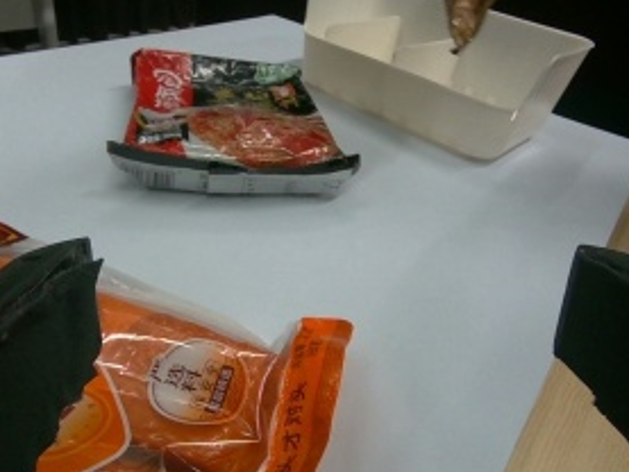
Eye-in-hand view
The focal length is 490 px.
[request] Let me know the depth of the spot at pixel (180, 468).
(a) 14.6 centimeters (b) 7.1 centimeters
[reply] (a) 14.6 centimeters
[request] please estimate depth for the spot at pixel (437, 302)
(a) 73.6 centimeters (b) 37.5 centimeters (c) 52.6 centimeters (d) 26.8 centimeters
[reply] (d) 26.8 centimeters
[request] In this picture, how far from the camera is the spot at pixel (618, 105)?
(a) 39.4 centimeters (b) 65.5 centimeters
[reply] (b) 65.5 centimeters
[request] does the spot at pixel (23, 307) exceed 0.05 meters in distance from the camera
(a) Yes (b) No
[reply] (a) Yes
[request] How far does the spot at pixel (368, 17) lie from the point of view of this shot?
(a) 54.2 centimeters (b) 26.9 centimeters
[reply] (a) 54.2 centimeters
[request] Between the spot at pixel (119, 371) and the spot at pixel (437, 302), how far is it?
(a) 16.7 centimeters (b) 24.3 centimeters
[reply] (a) 16.7 centimeters
